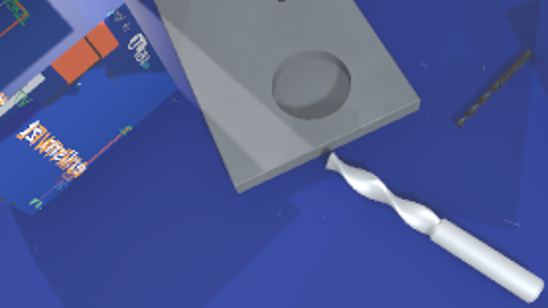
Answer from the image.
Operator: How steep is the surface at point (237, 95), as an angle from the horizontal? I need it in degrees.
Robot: 0
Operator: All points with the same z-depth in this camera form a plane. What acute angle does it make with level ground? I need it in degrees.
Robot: 22
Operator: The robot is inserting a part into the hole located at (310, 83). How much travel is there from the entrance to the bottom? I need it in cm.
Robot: 0.9
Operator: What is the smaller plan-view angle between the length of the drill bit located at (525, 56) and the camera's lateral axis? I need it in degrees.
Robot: 44
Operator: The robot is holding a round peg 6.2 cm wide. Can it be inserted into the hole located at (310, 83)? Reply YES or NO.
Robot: NO
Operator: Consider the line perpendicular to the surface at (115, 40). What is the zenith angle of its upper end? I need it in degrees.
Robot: 90
